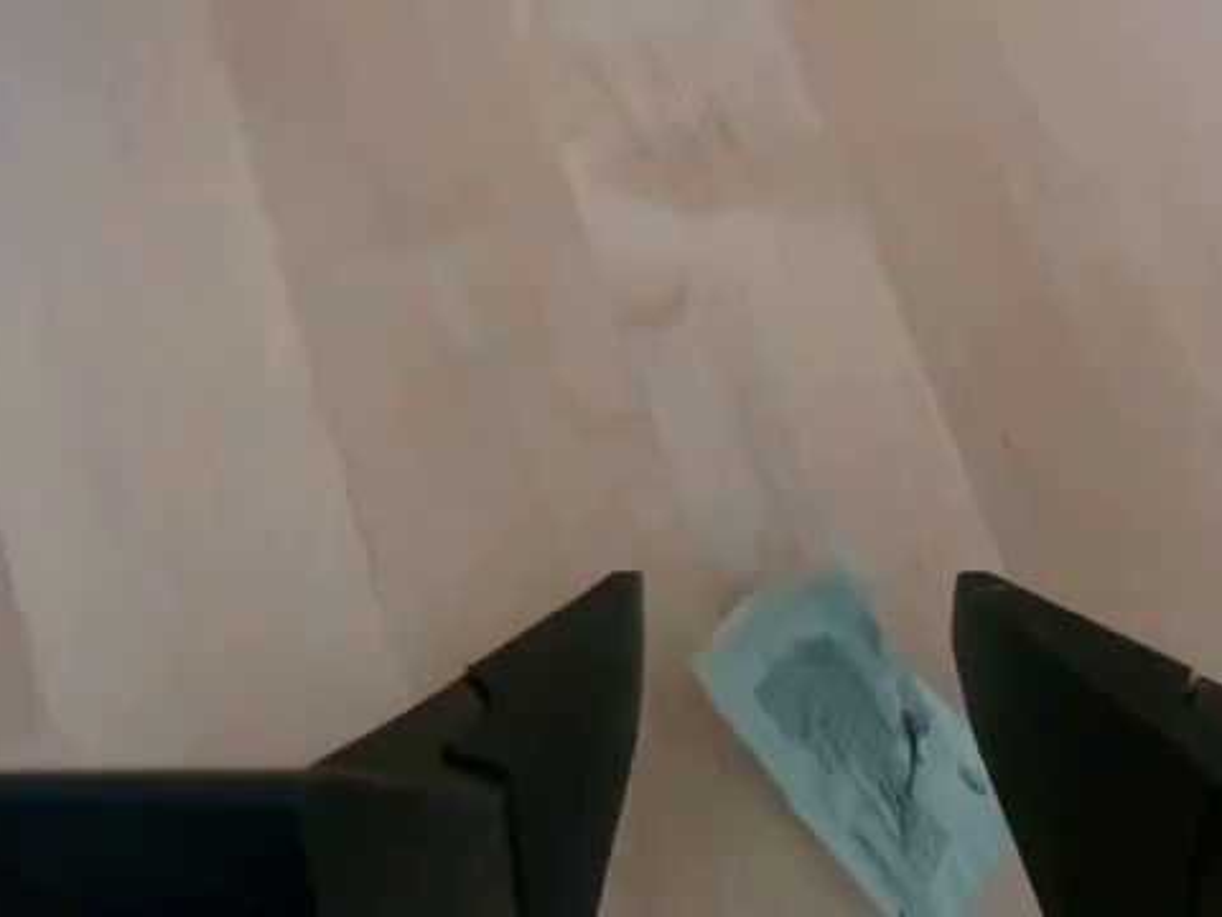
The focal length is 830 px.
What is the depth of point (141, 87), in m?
0.13
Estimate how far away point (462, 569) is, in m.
0.12
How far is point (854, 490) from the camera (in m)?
0.14
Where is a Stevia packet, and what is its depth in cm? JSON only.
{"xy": [846, 737], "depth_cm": 12.5}
